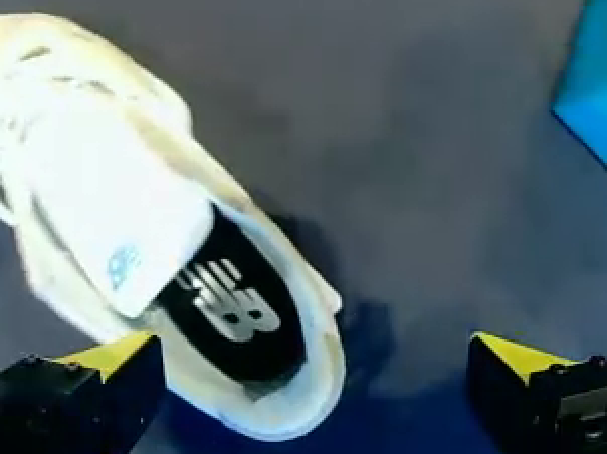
(1) Depth of the surface at (392, 244) from the viewer? Tell me briefly.
Solution: In this image, the depth of the surface at (392, 244) is roughly 27.0 centimeters.
(2) Depth reading at the black insole seen at (232, 306)? Tell me briefly.
Solution: The depth of the black insole seen at (232, 306) is 21.4 centimeters.
(3) Depth to the surface at (579, 348), please. Tell me briefly.
Solution: The estimated depth of the surface at (579, 348) from the camera is 29.2 centimeters.
(4) I'd like the distance from the camera to the surface at (455, 81). Tell me briefly.
Solution: In camera coordinates, the surface at (455, 81) has a depth of 27.9 centimeters.
(5) distance camera the surface at (153, 292)
Tell me briefly.
Solution: The surface at (153, 292) appears at a camera distance of 15.2 centimeters.
(6) What's the depth of the surface at (384, 300) in this frame? Tell me briefly.
Solution: The distance from the camera to the surface at (384, 300) is 26.8 centimeters.
(7) Judge whether the surface at (204, 402) lies more than 40 centimeters away from the camera.
Solution: no
